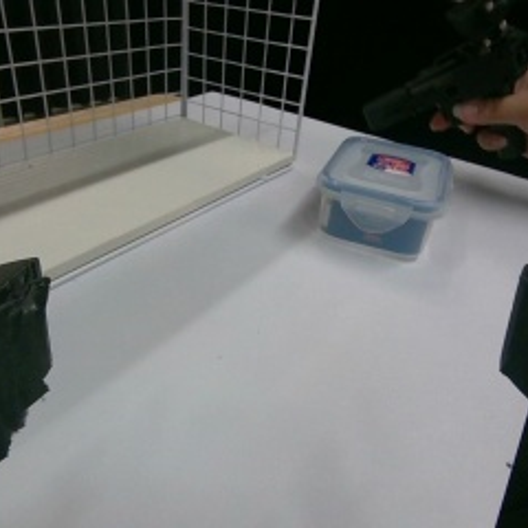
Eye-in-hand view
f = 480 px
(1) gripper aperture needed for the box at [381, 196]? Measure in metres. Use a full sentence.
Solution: The real-world width of the box at [381, 196] is close to 0.089 metres.
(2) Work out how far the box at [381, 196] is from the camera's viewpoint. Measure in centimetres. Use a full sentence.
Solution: The range from the camera to the box at [381, 196] is 34.1 centimetres.
